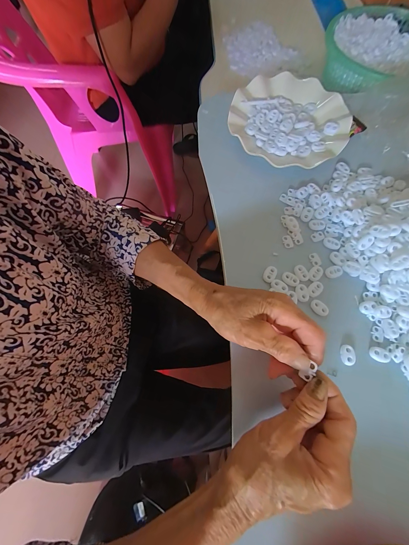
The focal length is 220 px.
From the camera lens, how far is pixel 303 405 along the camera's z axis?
0.586 feet

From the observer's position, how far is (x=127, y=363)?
382 millimetres

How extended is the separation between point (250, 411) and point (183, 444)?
0.259 meters

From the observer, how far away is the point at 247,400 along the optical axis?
0.246 metres

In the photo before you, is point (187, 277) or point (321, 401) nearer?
point (321, 401)

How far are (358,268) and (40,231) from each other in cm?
37.1

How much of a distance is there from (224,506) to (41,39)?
4.344 ft

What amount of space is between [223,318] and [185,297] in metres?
0.059

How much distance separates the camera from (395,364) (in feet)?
0.841

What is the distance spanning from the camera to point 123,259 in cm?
29.4

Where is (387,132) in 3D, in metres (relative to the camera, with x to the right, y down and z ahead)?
(0.283, -0.218, 0.347)

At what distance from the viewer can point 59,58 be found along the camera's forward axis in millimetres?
616

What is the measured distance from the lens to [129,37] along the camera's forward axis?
1.764 ft

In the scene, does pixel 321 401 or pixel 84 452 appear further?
pixel 84 452

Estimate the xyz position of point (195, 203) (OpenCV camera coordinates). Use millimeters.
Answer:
(-48, -383, 1250)

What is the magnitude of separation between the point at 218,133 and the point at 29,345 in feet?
1.199

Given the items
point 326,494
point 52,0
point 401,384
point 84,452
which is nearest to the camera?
point 326,494

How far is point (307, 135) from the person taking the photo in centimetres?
34.0

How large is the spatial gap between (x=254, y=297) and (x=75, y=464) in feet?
1.227

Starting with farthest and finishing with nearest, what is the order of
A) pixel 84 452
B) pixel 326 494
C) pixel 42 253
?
pixel 84 452
pixel 42 253
pixel 326 494

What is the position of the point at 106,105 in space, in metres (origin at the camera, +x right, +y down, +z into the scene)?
(-0.302, -0.517, 0.694)

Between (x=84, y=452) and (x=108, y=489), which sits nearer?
(x=84, y=452)

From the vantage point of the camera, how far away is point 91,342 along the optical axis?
30.3cm
